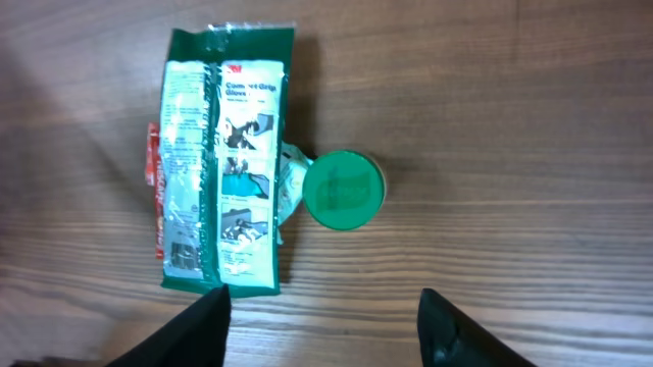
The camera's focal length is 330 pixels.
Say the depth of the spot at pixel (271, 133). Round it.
32 centimetres.

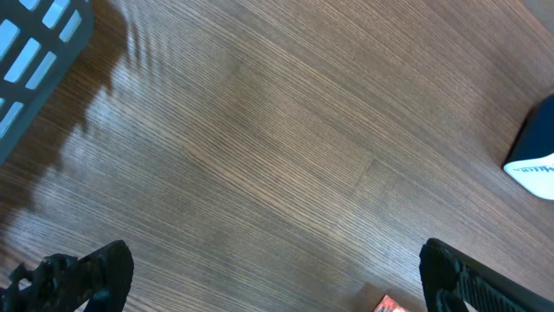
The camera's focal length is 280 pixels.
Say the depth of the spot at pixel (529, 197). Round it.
35 centimetres.

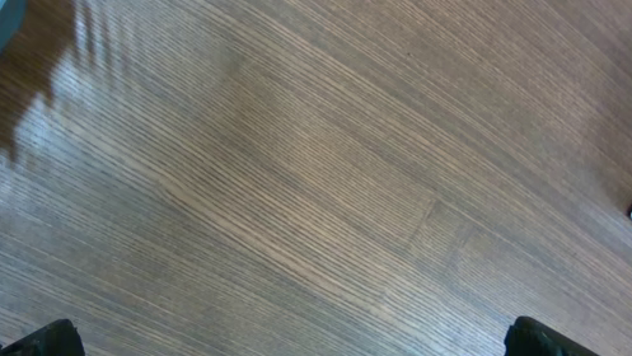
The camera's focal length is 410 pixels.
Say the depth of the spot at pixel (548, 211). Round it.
33 centimetres.

